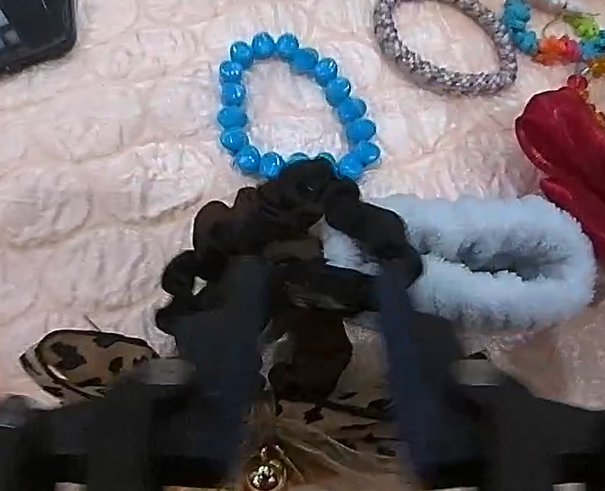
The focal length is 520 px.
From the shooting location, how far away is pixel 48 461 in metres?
0.073

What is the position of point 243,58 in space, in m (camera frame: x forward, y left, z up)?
(0.185, 0.022, 0.069)

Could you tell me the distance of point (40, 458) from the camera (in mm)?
72

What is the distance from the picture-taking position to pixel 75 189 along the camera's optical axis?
176 millimetres

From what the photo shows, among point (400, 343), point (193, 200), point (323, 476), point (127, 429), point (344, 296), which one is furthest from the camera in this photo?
point (193, 200)

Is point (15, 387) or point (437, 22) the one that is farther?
point (437, 22)

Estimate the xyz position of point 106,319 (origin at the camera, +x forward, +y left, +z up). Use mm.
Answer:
(166, 65, -27)

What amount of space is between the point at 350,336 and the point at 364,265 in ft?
0.121

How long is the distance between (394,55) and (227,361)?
0.465 feet

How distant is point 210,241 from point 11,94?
0.113 m

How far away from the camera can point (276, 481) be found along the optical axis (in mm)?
152

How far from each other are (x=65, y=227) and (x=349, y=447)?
119 millimetres

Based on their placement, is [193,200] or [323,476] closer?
[323,476]

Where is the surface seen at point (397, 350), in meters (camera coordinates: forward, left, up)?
(0.092, -0.017, -0.019)

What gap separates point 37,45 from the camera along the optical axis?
0.183 m

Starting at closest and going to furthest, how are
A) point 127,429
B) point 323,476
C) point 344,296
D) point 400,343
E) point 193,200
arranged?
point 127,429 → point 400,343 → point 344,296 → point 323,476 → point 193,200

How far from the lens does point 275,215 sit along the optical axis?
0.474 feet

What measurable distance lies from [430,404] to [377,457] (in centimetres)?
7.8

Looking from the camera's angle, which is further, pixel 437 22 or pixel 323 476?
pixel 437 22

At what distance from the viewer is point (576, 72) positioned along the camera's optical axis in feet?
0.631

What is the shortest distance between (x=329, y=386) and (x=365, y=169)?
0.251 ft

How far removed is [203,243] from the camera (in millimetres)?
152

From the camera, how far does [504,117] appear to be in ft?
0.617
